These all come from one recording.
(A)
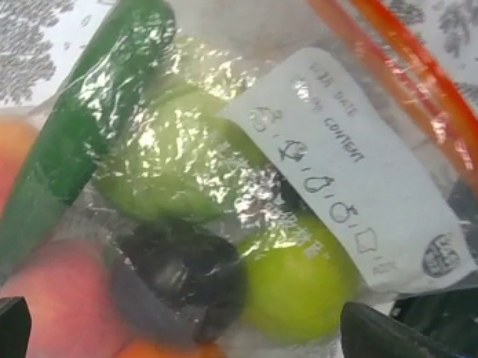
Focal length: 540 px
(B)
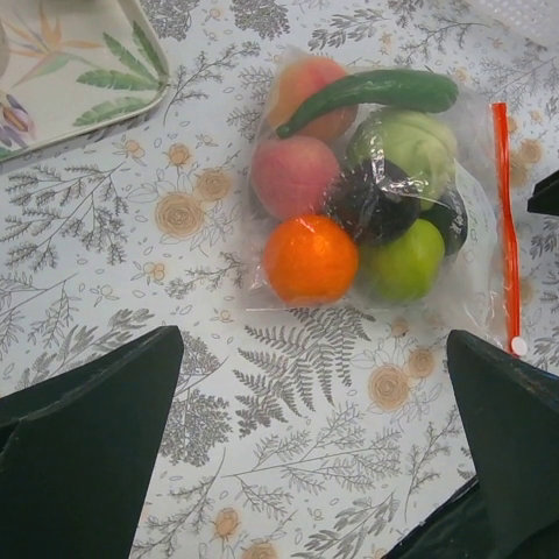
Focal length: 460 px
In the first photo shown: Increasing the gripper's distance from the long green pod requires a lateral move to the right.
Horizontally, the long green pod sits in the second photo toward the right.
